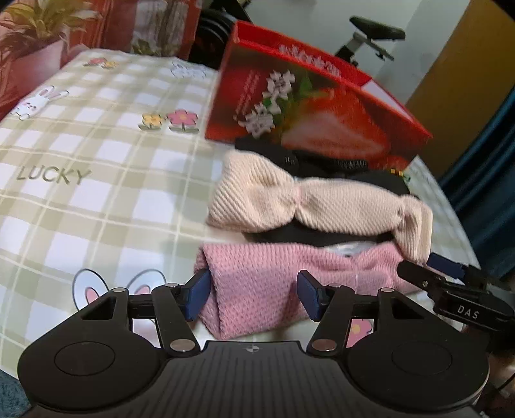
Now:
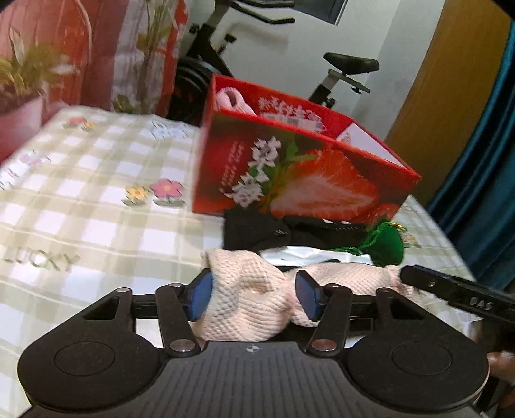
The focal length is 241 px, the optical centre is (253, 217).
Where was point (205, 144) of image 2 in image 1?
[222, 75]
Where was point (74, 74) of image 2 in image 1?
[96, 19]
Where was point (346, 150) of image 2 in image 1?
[358, 93]
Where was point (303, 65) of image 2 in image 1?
[329, 26]
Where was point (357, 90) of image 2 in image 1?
[381, 56]
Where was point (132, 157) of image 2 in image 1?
[150, 90]
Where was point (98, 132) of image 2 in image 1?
[118, 70]
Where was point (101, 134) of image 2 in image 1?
[121, 71]
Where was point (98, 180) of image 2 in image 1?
[116, 108]
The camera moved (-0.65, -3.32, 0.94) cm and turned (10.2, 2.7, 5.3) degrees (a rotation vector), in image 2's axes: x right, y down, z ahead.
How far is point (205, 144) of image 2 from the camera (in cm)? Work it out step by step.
Match in image 1: (222, 75)
Lens distortion: too large to triangulate
Estimated depth ≈ 22.5 cm
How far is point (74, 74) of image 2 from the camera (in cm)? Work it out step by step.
Match in image 1: (96, 19)
Lens distortion: too large to triangulate
Estimated depth ≈ 36.5 cm
